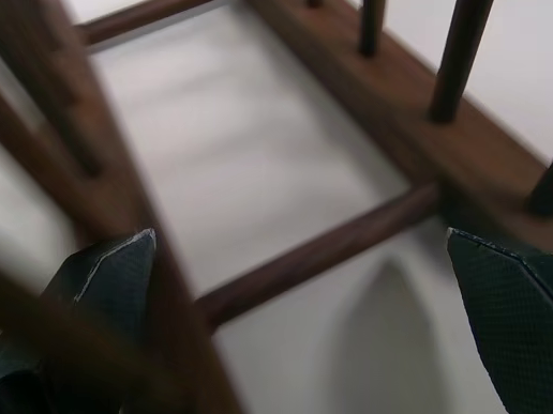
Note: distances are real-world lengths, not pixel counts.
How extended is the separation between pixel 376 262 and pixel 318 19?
10.1 cm

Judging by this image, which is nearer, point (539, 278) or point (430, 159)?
point (539, 278)

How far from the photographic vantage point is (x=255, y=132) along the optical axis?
0.153 meters

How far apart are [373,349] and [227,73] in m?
0.124

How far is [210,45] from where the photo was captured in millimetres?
189

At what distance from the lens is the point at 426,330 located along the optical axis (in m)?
0.104

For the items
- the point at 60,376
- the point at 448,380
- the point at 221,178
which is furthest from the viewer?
the point at 221,178

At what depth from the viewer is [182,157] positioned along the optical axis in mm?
148

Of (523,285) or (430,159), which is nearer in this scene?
(523,285)

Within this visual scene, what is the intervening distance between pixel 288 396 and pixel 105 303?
1.92 inches

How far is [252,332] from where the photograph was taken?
0.105 m

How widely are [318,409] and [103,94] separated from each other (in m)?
0.126

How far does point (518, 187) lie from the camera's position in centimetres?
10.9

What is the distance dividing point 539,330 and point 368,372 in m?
0.042

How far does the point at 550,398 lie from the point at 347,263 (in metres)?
0.056

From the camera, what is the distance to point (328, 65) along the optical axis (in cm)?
15.6

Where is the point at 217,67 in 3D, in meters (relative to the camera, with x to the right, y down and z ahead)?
(-0.025, -0.059, 0.179)

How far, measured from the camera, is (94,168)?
11.5 centimetres

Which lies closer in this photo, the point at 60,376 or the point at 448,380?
the point at 60,376

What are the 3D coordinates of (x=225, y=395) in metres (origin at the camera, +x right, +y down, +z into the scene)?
(-0.011, 0.042, 0.094)

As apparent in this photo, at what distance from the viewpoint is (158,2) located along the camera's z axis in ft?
0.657

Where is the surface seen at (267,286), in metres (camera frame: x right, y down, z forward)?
(-0.002, 0.021, 0.112)

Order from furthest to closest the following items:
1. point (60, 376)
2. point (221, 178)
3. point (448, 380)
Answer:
1. point (221, 178)
2. point (448, 380)
3. point (60, 376)
